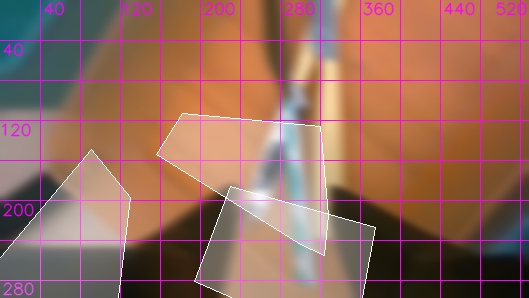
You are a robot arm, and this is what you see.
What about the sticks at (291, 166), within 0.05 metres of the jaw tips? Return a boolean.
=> False
